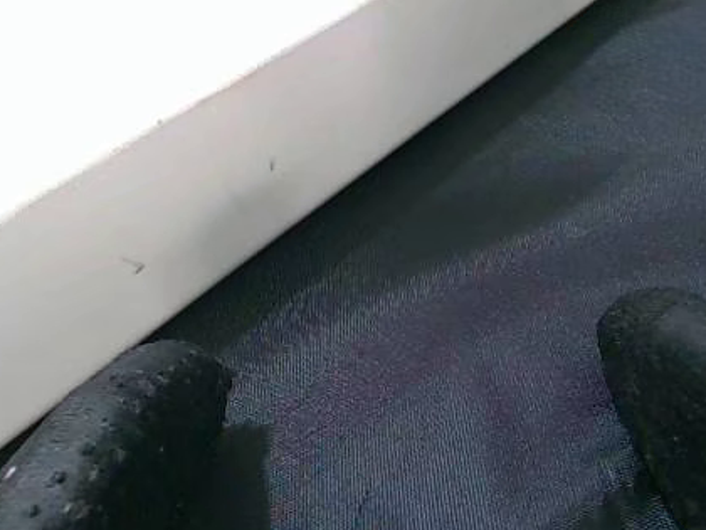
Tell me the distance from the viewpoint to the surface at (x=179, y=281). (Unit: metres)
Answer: About 0.108 metres
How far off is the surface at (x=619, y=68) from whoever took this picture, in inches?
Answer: About 6.3 inches
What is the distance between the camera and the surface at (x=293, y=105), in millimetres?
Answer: About 111 millimetres
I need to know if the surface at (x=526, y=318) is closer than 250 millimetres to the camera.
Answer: Yes
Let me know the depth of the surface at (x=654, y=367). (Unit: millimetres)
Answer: About 83 millimetres
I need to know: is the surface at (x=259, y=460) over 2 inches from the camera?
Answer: Yes
